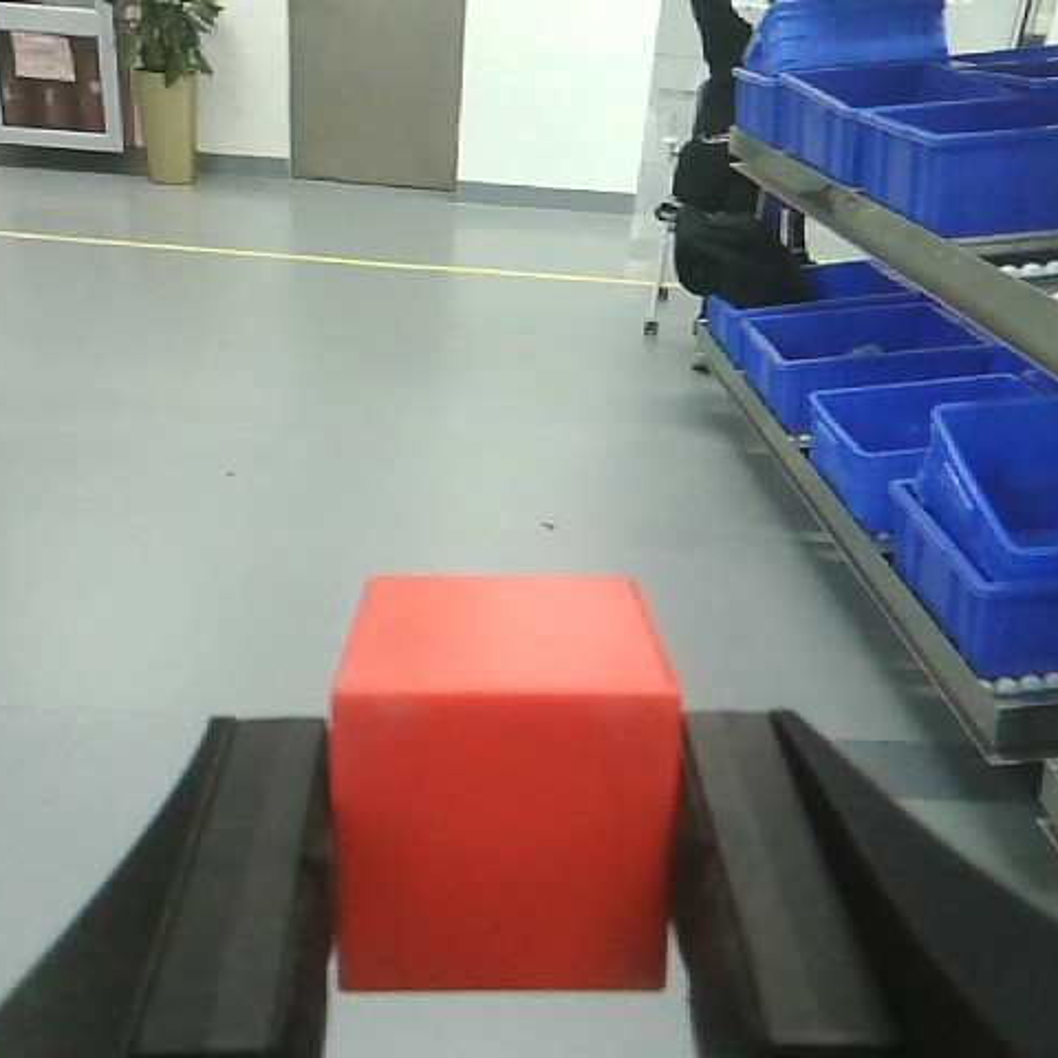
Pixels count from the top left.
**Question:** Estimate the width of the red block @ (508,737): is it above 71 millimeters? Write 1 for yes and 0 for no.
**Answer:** 0

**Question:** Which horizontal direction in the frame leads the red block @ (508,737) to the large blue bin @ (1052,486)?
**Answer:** right

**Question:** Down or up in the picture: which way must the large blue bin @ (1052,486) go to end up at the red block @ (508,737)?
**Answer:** down

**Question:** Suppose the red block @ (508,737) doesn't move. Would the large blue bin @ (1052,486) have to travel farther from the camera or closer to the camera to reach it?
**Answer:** closer

